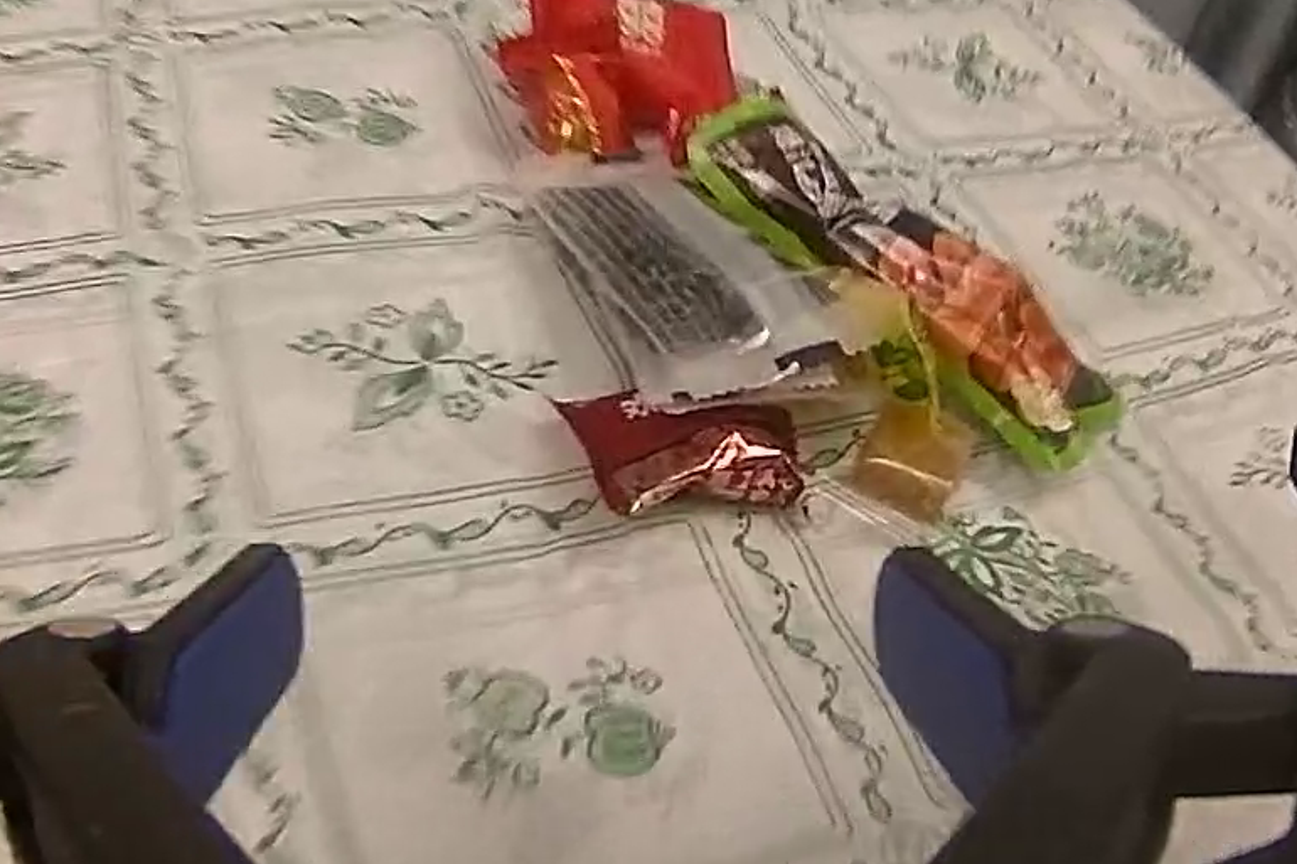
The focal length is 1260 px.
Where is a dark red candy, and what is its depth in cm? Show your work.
Location: (688, 453)
Endpoints: (584, 457), (798, 446)
Apparent size = √((798 - 584)² + (457 - 446)²) = 214 px
Actual size ≈ 4.2 cm
Distance = focal length · actual size / apparent size = 1260 · 4.2 / 214 = 24.7 cm
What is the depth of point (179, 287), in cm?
26.3
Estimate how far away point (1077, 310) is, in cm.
30.7
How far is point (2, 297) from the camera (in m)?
0.251
